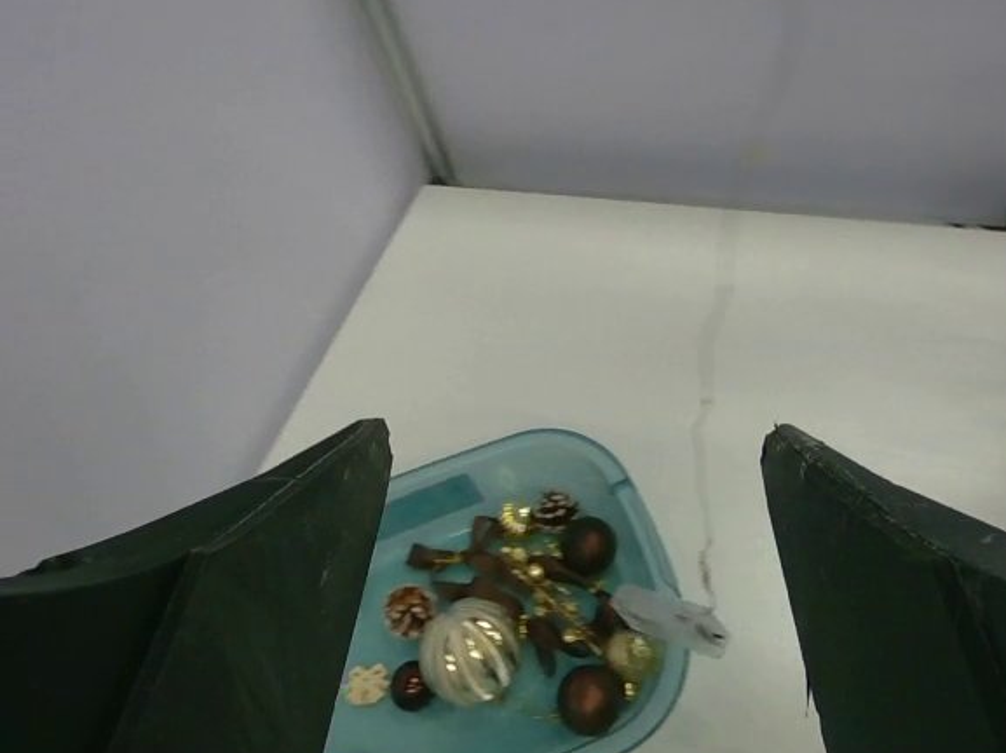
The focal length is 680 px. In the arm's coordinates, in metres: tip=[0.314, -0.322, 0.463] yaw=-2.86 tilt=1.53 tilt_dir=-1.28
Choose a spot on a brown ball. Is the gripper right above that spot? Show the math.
Brown ball: at (590, 692)
Where the gripper would land: (698, 749)
Offset right in the image ≈ -0.071 m
Offset up in the image ≈ 0.031 m
Image right, in the arm's axes = (cos(yaw), sin(yaw)) = (cos(-2.86), sin(-2.86)) = (-0.961, -0.278)
Image up, in the arm's axes = (-sin(yaw), cos(yaw)) = (0.278, -0.961)
Move = offset right × image right + offset up × image up = -0.071 × (-0.961, -0.278) + 0.031 × (0.278, -0.961) = (0.077, -0.010) m
New position = tip + move = (0.314, -0.322) + (0.077, -0.010) = (0.391, -0.332) m
Length of the move = √(0.077² + (-0.010)²) = 0.078 m
Lined up (within 0.02 m)? 0.078 ≥ 0.02, so no
